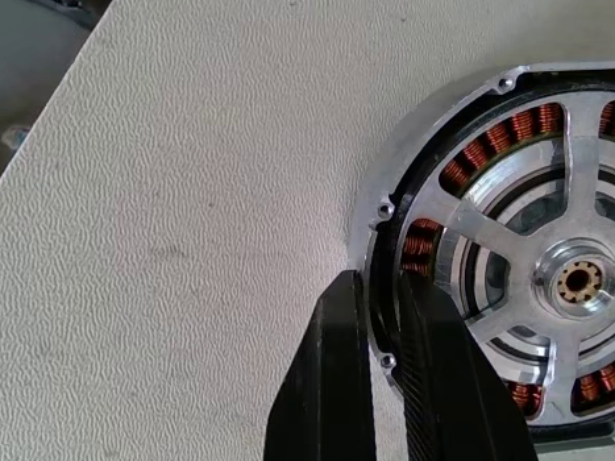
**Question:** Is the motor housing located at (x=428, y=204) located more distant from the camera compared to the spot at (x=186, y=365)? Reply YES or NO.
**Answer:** NO.

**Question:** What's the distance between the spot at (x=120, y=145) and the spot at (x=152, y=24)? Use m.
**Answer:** 0.030 metres.

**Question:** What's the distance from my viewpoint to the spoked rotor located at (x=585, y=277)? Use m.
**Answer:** 0.103 metres.

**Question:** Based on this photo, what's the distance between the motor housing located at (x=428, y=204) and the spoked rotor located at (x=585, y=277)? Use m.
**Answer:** 0.036 metres.

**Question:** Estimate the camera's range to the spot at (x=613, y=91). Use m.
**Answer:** 0.096 metres.

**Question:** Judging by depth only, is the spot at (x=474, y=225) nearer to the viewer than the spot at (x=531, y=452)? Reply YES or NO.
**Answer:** NO.

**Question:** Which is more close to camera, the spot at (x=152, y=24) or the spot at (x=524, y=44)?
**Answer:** The spot at (x=152, y=24).

